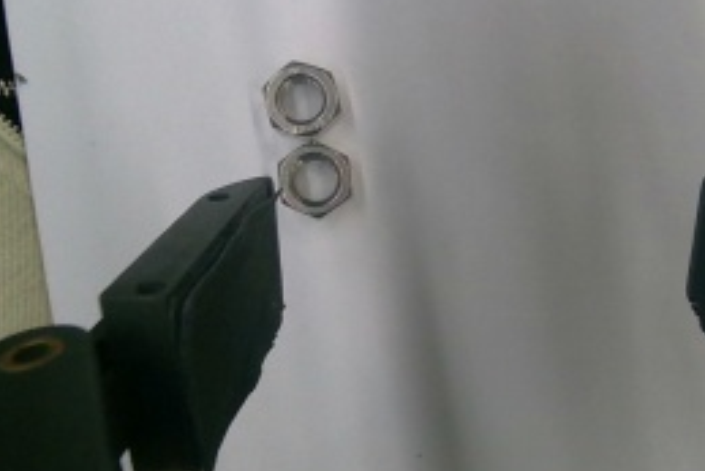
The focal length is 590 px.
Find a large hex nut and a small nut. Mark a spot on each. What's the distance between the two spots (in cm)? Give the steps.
Large hex nut: at (298, 72), depth ≈ 17.8 cm
Small nut: at (314, 153), depth ≈ 18.0 cm
Gap in the image plane ≈ 2.5 cm
Depth gap = 18.0 − 17.8 = 0.2 cm
Total distance = √(gap in the image plane² + depth gap²) = √(2.5² + 0.2²) = 2.5 cm
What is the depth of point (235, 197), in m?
0.089
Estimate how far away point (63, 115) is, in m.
0.174
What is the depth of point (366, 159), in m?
0.186
